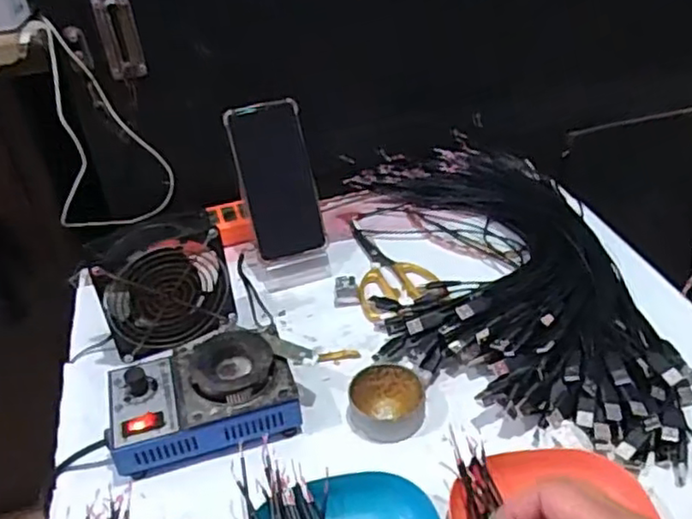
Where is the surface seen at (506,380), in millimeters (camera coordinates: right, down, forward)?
(132, 99, 544)

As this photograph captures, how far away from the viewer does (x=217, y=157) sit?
0.771 metres

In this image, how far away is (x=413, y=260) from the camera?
0.720 m

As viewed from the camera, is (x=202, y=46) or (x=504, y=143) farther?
(x=504, y=143)

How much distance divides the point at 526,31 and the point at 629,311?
0.390 metres

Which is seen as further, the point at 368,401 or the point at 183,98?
the point at 183,98

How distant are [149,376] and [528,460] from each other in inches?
12.33

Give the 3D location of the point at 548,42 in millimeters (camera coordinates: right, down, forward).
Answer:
(253, -271, 827)

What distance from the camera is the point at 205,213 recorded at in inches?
30.40

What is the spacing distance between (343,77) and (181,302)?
0.348 metres

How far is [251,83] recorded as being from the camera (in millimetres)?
771

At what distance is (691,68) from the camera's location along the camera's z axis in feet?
2.731

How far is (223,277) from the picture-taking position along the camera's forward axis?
65.6 centimetres

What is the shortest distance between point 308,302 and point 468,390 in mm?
194

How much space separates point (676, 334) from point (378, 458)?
306mm

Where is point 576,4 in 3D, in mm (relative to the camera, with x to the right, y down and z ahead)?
(283, -312, 813)

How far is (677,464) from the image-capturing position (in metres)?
0.503

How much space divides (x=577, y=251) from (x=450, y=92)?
277 millimetres

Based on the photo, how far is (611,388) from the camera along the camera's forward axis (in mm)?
527

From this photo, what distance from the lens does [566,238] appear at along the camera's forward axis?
67.4 centimetres

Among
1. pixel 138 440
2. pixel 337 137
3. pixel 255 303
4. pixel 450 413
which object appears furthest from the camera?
pixel 337 137

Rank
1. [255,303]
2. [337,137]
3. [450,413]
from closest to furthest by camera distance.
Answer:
[450,413] → [255,303] → [337,137]

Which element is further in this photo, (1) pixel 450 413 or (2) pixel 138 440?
(1) pixel 450 413
